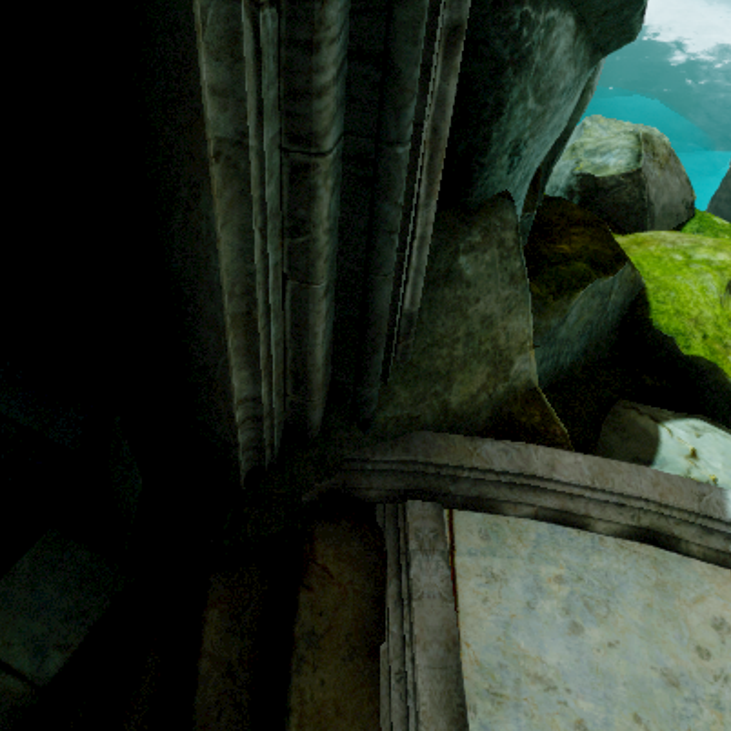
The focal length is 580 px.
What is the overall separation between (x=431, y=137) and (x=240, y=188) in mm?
986

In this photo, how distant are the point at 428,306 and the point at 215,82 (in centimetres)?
210

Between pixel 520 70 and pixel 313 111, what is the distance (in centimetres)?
137

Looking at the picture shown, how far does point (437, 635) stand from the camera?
10.7 feet

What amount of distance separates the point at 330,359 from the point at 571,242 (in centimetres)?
324

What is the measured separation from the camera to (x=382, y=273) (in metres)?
2.90

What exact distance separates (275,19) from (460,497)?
2929 millimetres

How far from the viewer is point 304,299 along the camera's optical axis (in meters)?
2.89

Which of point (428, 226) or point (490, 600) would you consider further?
point (490, 600)

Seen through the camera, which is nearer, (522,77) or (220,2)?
(220,2)

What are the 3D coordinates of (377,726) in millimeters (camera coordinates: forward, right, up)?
(3114, 53, -1721)

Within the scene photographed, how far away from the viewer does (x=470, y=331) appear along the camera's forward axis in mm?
3957

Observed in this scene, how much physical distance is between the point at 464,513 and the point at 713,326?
12.1 ft

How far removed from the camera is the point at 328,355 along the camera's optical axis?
3.35 m

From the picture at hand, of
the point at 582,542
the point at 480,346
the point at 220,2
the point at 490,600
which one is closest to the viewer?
the point at 220,2

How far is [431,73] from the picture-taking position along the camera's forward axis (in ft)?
7.80

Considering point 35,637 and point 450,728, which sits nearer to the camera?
point 450,728

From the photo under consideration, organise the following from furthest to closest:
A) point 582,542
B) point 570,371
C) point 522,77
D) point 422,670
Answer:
1. point 570,371
2. point 582,542
3. point 422,670
4. point 522,77

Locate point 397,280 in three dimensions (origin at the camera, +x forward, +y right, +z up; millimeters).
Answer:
(3172, 174, 475)

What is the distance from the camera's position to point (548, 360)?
208 inches

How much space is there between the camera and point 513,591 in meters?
3.50

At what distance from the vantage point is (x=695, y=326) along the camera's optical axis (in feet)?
18.6

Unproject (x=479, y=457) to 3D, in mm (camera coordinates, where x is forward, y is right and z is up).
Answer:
(3872, 726, -565)
